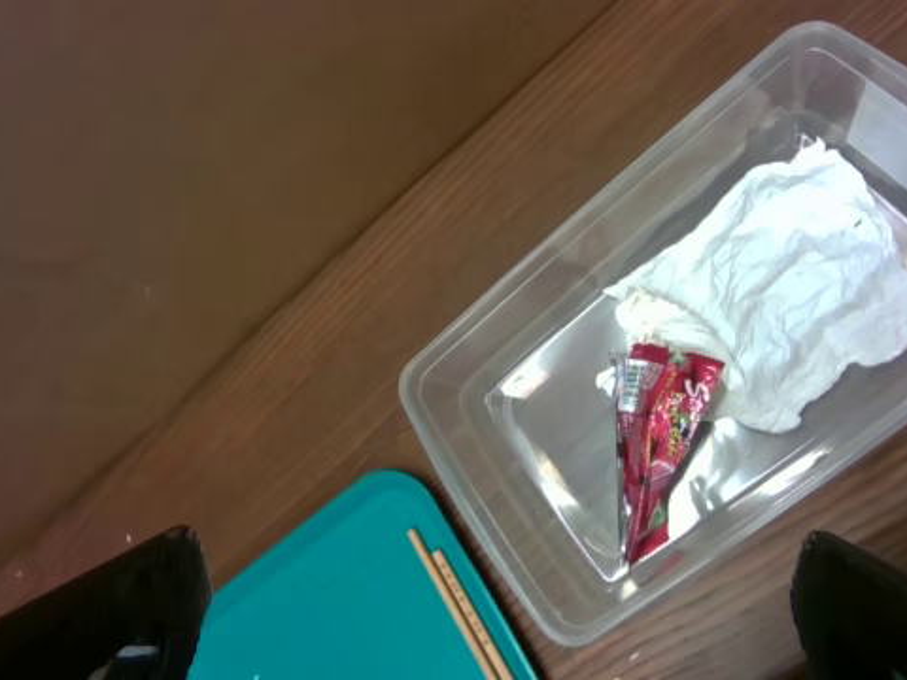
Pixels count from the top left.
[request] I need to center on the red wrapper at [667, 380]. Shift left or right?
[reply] right
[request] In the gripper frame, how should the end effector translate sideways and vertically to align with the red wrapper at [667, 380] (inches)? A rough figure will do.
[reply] right: 4 inches / down: 4 inches
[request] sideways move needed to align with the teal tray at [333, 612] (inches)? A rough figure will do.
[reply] left: 5 inches
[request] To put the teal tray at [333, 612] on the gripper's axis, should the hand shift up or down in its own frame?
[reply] down
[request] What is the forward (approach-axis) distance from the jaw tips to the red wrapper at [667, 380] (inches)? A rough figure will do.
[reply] around 10 inches
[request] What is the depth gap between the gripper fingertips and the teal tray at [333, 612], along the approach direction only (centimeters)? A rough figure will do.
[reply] around 28 centimeters
